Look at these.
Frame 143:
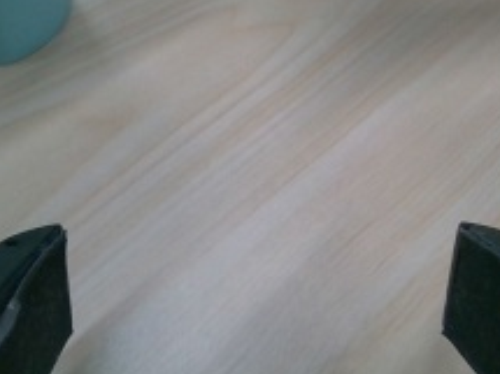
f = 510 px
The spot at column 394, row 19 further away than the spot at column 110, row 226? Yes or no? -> Yes
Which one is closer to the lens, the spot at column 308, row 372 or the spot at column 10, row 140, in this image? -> The spot at column 308, row 372
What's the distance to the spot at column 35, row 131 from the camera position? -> 0.149 meters
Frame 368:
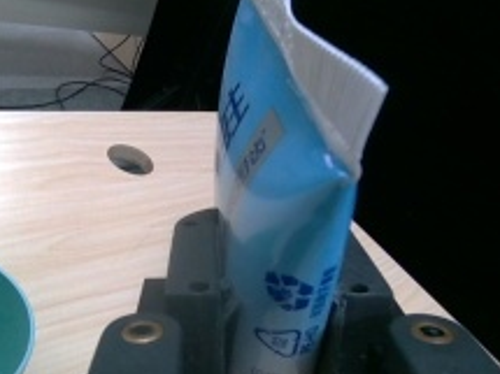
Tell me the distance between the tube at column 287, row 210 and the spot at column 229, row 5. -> 1.573 meters
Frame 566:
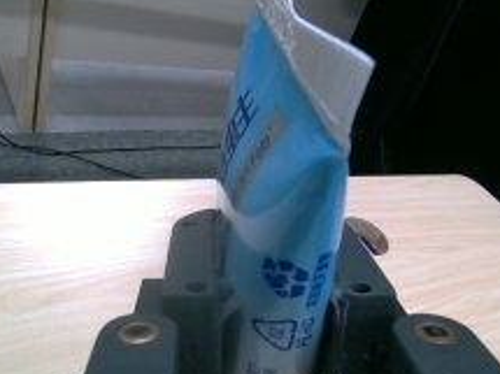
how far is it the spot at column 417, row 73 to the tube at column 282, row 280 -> 1.574 meters
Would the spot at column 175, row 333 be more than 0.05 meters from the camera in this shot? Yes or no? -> Yes
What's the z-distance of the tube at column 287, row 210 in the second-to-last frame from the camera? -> 0.071 meters
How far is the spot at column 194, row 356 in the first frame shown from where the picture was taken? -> 0.117 meters
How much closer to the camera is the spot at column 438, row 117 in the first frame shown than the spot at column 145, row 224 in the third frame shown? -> 0.205 meters
